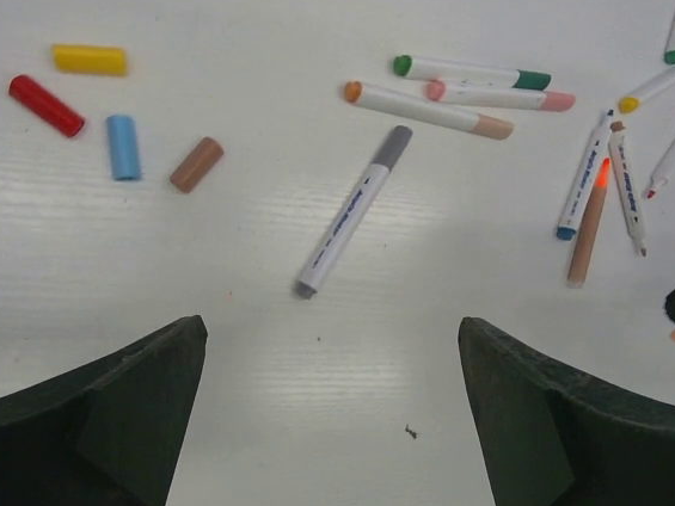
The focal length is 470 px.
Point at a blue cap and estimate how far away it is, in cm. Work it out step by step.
Location: (122, 135)
Edge pixels: (119, 115), (127, 179)
Apparent size = sqrt((127 - 119)^2 + (179 - 115)^2) = 64 px
Real size: about 3.2 cm
Depth = focal length * real size / apparent size = 470 * 3.2 / 64 = 23.5 cm
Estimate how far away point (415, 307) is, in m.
0.30
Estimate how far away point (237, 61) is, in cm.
25.3
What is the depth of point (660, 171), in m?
0.39
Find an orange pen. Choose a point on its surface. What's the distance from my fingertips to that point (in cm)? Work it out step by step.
Where the fingertips would meet: at (331, 327), depth: about 14.9 cm
Orange pen: at (591, 216), depth: about 35.4 cm
Ahead = object depth - fingertip depth = 35.4 - 14.9 = 20.5 cm
Right of the fingertips: about 19.1 cm
Down from the fingertips: about -6.2 cm
Total distance = sqrt(ahead^2 + right^2 + down^2) = sqrt(20.5^2 + 19.1^2 + (-6.2)^2) = 28.7 cm
